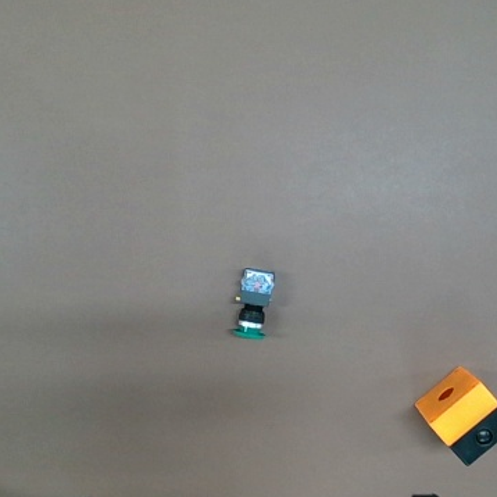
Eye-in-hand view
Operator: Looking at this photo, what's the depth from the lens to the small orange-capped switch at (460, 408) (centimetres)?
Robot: 56.9
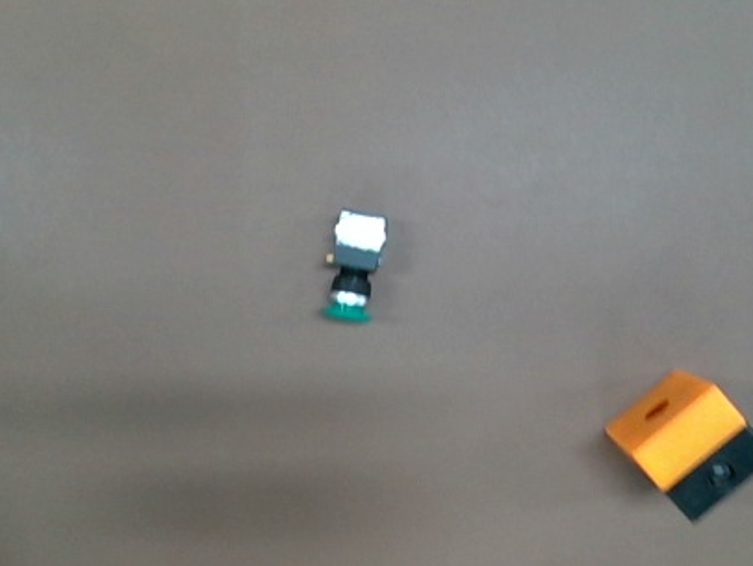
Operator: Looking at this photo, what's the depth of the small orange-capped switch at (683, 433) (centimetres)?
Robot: 47.4
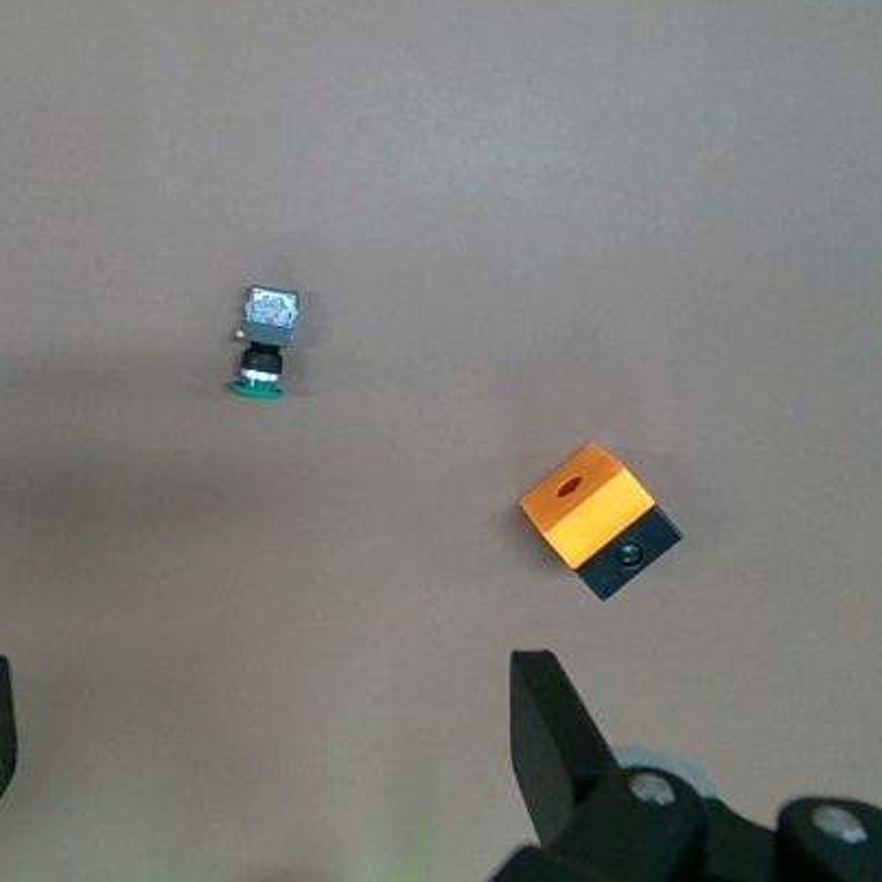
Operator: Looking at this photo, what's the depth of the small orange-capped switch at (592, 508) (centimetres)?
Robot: 56.6
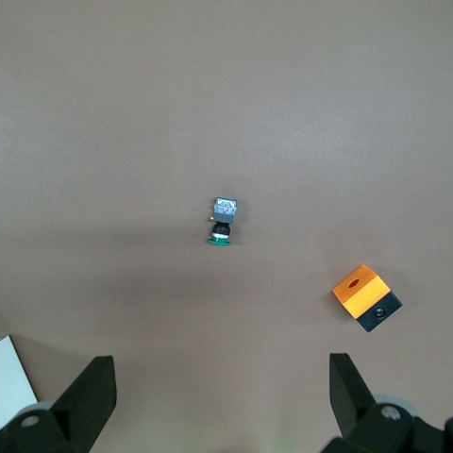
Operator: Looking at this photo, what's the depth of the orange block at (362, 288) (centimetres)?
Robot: 56.7
